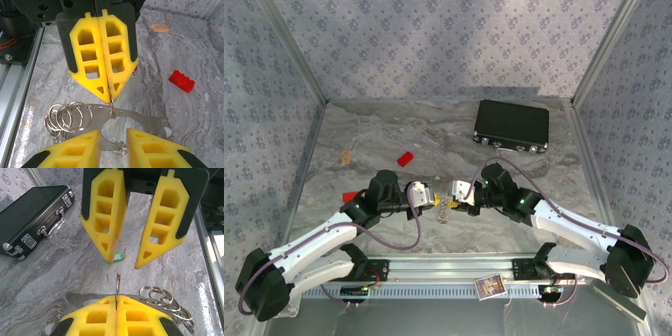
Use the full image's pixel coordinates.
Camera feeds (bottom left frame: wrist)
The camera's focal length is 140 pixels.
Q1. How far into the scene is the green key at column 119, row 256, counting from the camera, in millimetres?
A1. 322

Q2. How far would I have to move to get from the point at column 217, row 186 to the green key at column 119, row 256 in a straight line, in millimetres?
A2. 275

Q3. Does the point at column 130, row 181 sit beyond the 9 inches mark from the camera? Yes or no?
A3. No.

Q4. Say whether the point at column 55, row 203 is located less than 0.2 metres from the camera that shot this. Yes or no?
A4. No.

